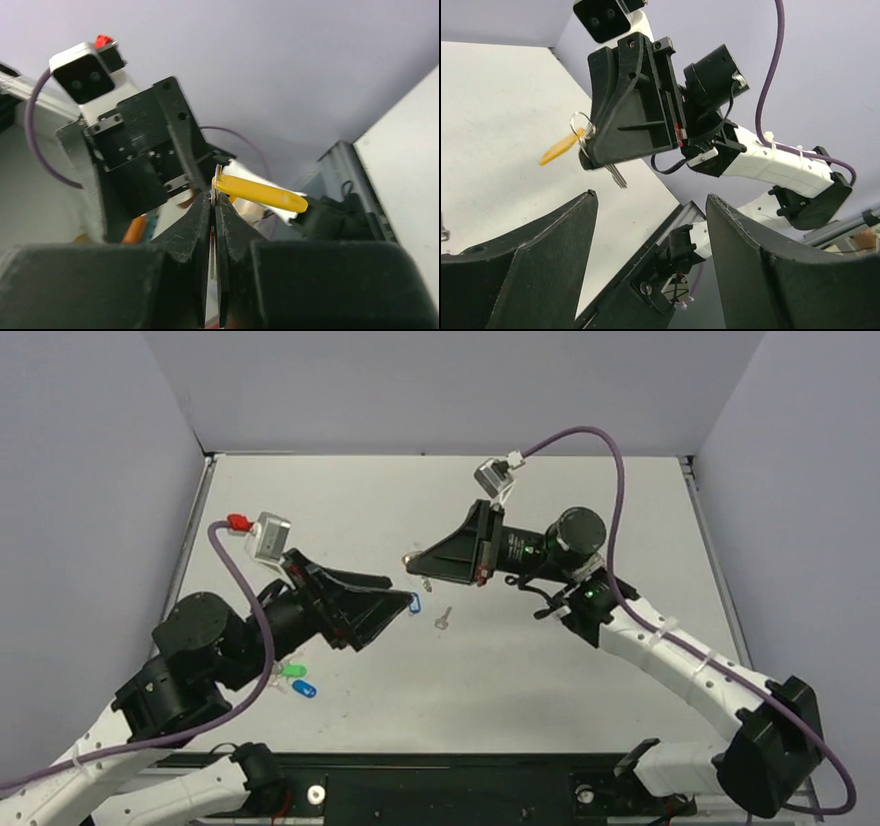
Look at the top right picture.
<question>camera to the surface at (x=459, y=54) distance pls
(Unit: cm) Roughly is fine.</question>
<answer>That's 65 cm.</answer>
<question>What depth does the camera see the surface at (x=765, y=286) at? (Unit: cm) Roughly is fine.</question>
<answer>6 cm from the camera.</answer>
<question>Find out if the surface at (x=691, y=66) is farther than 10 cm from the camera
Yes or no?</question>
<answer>Yes.</answer>
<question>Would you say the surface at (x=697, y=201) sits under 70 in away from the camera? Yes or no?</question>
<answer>Yes.</answer>
